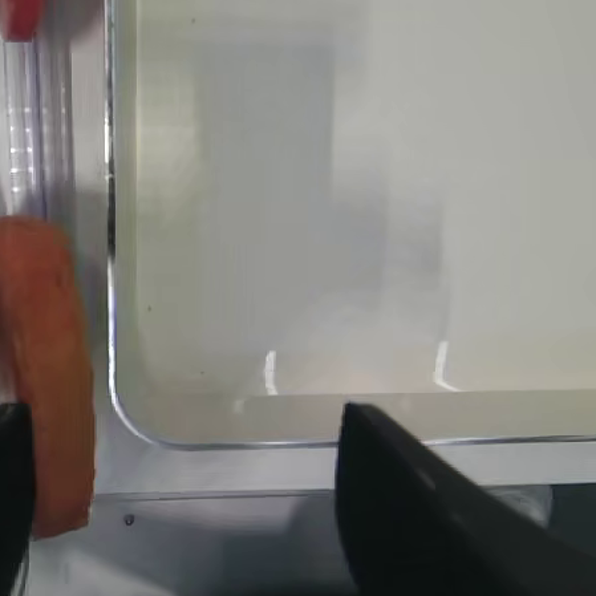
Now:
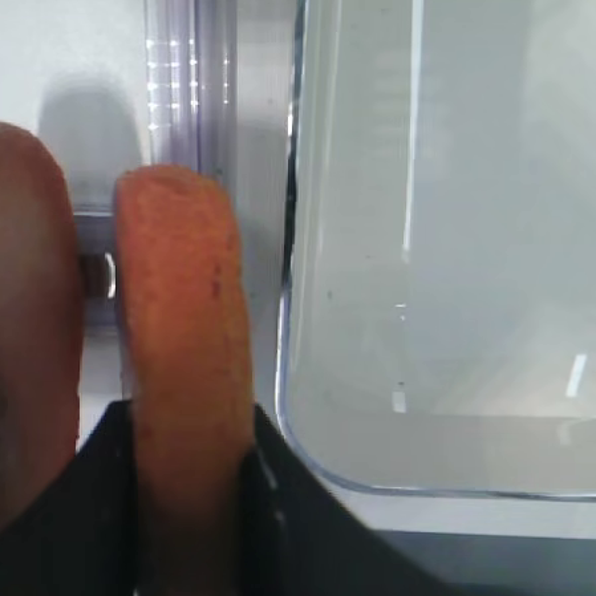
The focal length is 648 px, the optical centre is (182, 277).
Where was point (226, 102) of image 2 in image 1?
[66, 172]
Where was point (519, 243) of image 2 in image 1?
[270, 269]
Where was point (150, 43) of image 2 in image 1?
[11, 128]
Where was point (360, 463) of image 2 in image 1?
[172, 431]
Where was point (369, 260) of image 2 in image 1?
[173, 283]
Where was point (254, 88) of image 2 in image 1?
[86, 162]
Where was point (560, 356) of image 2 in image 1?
[305, 348]
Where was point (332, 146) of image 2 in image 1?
[142, 203]
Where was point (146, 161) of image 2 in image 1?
[9, 212]
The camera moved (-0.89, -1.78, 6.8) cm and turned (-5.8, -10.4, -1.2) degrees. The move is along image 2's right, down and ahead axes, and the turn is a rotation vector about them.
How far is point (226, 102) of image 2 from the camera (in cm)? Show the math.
Same point in image 1: (66, 172)
Lens distortion: small
Without the rotation = (66, 172) rotated by (5.8, 10.4, 1.2) degrees = (187, 104)
Shift in x = 187 - 226 = -39 px
Pixels from centre = 187 - 182 = 5 px
Depth = (focal length * move right - pixels from centre * move ahead) / shift = (648 * (-0.89) - 5 * 6.8) / (-39) = (-576.72 - 34) / (-39) = -610.72 / (-39) = 15.7 cm
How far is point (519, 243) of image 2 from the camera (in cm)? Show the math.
Same point in image 1: (270, 269)
Lens distortion: small
Without the rotation = (270, 269) rotated by (5.8, 10.4, 1.2) degrees = (396, 204)
Shift in x = 396 - 519 = -123 px
Pixels from centre = 396 - 182 = 214 px
Depth = (focal length * move right - pixels from centre * move ahead) / shift = (648 * (-0.89) - 214 * 6.8) / (-123) = (-576.72 - 1455.2) / (-123) = -2031.92 / (-123) = 16.5 cm
